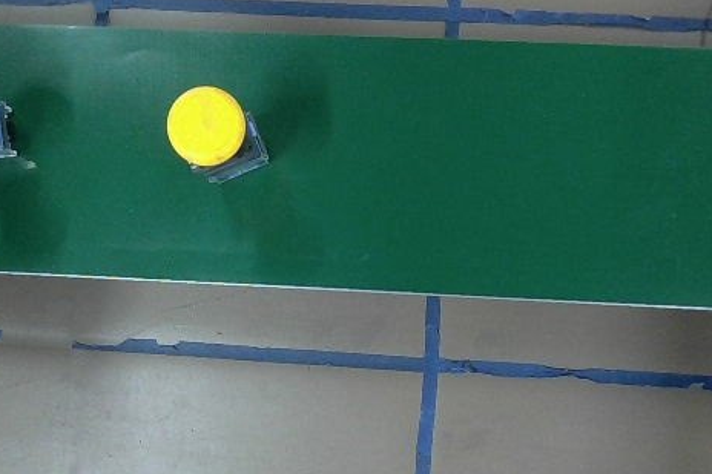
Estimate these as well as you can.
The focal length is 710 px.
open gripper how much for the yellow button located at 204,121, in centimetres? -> 3.9 centimeters
